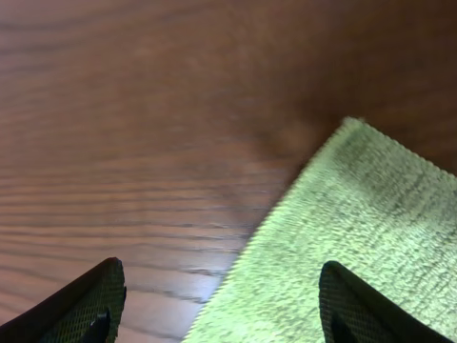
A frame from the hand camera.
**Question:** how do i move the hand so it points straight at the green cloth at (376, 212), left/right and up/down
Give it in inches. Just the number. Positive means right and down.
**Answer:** [2.5, -0.1]

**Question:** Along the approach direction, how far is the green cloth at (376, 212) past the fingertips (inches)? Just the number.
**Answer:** 1.5

